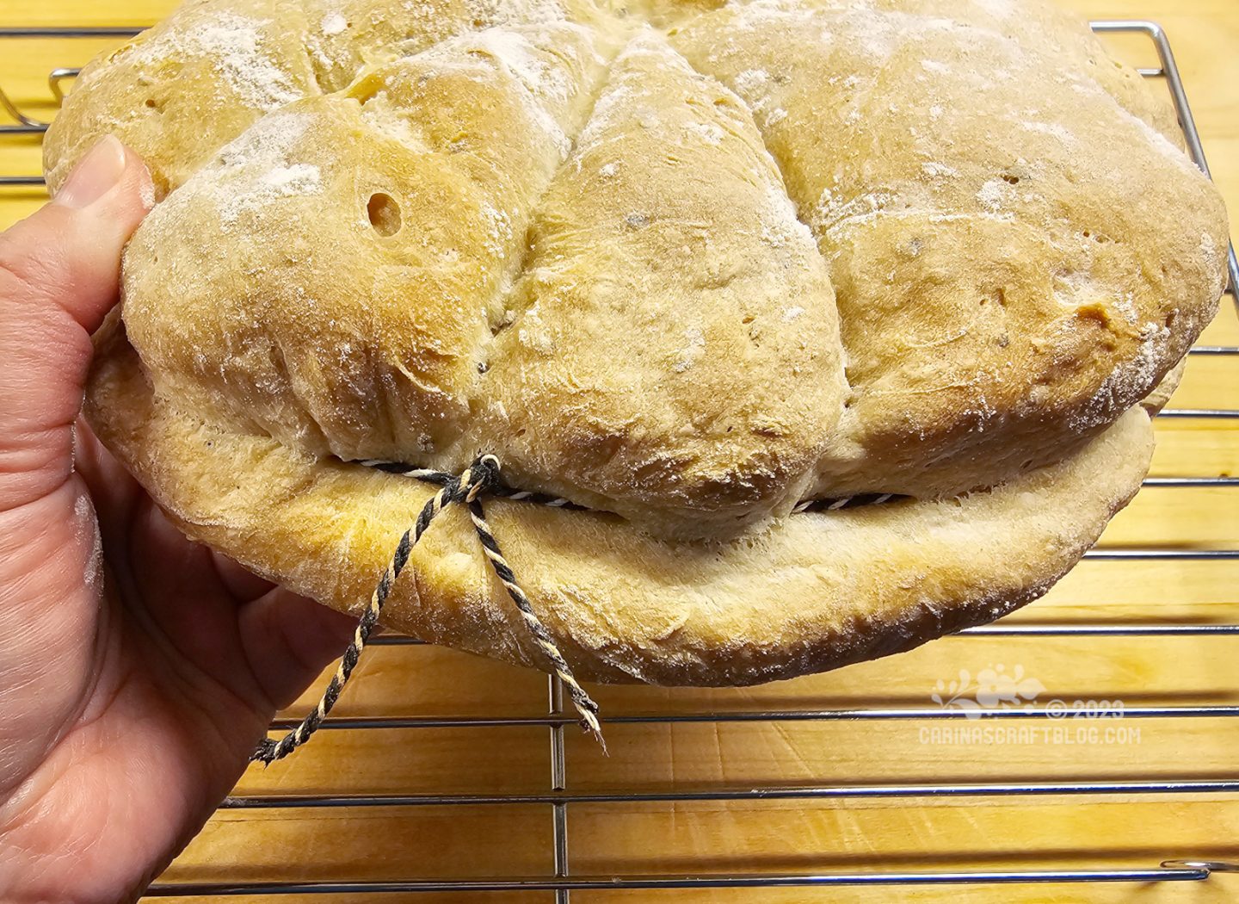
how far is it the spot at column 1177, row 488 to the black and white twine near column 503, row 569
23.1 centimetres
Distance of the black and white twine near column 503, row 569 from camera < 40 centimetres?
yes
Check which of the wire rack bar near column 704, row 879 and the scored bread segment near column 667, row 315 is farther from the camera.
the wire rack bar
